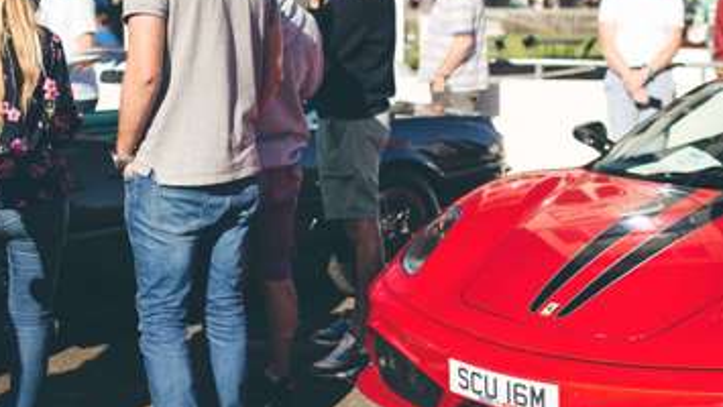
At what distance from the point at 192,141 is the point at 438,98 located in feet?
13.6

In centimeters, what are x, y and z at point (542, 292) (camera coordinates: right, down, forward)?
(55, 27, 348)

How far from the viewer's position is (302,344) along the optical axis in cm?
518

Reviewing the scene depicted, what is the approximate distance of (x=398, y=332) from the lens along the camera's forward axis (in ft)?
12.1

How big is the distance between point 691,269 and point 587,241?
15.7 inches

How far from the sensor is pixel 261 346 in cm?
514

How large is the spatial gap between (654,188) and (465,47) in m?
3.07

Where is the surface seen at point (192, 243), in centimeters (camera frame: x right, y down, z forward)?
(-48, 11, 337)

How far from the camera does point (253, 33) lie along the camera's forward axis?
345cm

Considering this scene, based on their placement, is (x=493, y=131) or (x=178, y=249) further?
(x=493, y=131)

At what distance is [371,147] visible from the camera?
15.9 feet

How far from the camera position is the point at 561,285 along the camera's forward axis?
11.4 feet

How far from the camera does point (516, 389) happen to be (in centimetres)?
321

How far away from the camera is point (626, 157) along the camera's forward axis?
4512 millimetres

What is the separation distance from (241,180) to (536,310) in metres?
0.95

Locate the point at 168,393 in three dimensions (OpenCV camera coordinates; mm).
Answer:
(-552, 546, 3383)

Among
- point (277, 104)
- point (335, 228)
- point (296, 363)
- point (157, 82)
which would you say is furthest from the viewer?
point (335, 228)

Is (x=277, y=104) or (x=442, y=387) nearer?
(x=442, y=387)

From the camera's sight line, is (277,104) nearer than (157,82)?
No

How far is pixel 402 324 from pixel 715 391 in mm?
1083

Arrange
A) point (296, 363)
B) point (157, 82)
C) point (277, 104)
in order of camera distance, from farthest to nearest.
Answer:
point (296, 363) > point (277, 104) > point (157, 82)

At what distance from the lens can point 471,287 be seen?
3670 millimetres

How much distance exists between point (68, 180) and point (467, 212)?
1.39 metres
